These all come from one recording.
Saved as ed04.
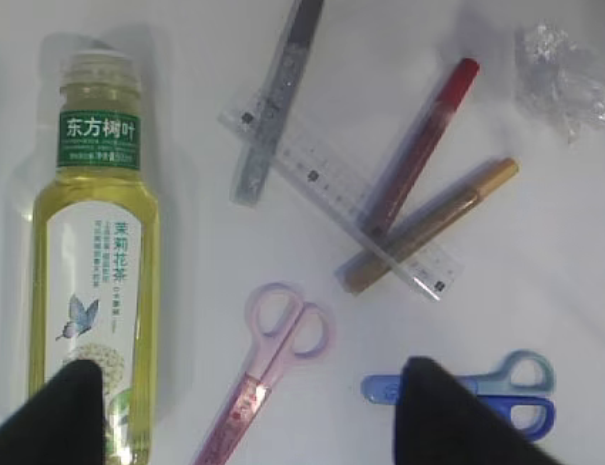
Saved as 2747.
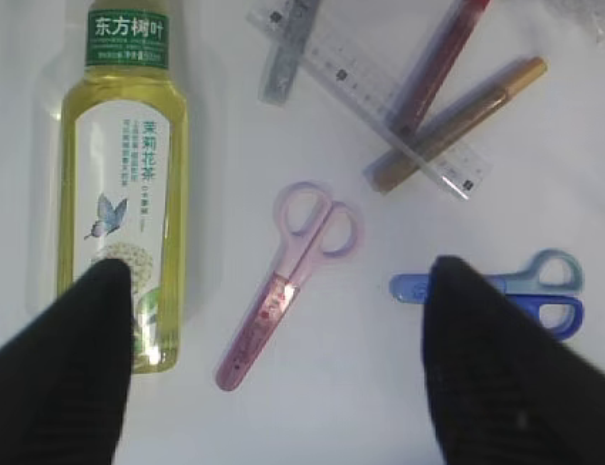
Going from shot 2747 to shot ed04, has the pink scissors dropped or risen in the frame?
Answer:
dropped
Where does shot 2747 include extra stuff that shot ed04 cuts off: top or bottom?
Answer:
bottom
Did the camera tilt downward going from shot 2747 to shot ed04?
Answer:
no
